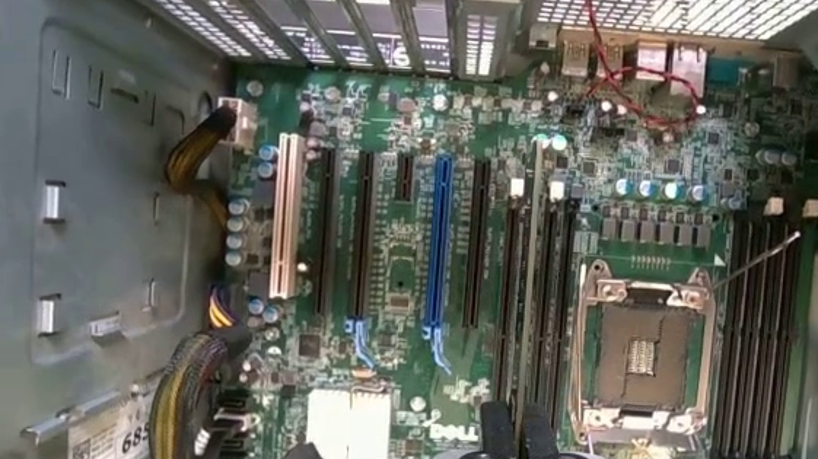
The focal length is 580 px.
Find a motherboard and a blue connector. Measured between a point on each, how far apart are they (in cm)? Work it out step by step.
Motherboard: at (448, 248), depth ≈ 31.0 cm
Blue connector: at (432, 328), depth ≈ 30.3 cm
Gap in the image plane ≈ 4.3 cm
Depth gap = 31.0 - 30.3 = 0.7 cm
Distance = sqrt(gap in the image plane^2 + depth gap^2) = sqrt(4.3^2 + 0.7^2) = 4.4 cm
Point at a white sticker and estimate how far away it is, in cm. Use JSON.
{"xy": [108, 442], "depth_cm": 23.1}
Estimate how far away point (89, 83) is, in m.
0.201
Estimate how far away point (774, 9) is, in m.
0.236
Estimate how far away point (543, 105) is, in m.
0.307
